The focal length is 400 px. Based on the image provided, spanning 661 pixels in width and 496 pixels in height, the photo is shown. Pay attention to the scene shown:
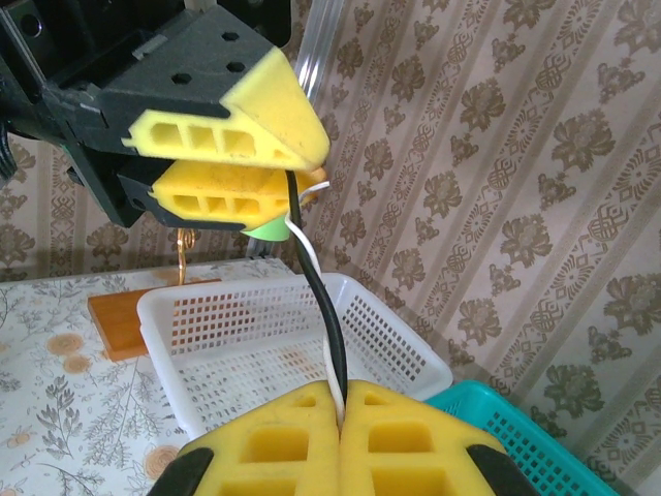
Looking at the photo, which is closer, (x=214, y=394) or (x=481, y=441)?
(x=481, y=441)

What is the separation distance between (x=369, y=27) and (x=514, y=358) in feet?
1.903

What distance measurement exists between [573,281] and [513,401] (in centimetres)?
18.7

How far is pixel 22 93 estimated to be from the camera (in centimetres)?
12.8

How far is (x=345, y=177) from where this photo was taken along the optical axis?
2.487ft

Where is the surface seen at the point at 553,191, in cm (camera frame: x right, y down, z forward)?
(27.5, -7.0, 50.1)

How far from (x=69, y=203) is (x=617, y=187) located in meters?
0.769

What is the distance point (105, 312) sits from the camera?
0.560m

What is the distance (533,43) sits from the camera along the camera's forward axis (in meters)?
0.505

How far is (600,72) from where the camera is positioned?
45.5 cm

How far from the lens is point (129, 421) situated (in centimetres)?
44.8

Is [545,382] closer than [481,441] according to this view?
No

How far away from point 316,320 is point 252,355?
129 mm

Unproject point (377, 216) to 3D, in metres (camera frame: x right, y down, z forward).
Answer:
(0.077, -0.055, 0.708)

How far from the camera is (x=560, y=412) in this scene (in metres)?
0.509

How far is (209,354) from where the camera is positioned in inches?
22.04

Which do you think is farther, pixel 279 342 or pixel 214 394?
pixel 279 342

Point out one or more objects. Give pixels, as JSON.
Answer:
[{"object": "black cable", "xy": [323, 301]}, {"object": "white cable", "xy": [300, 236]}]
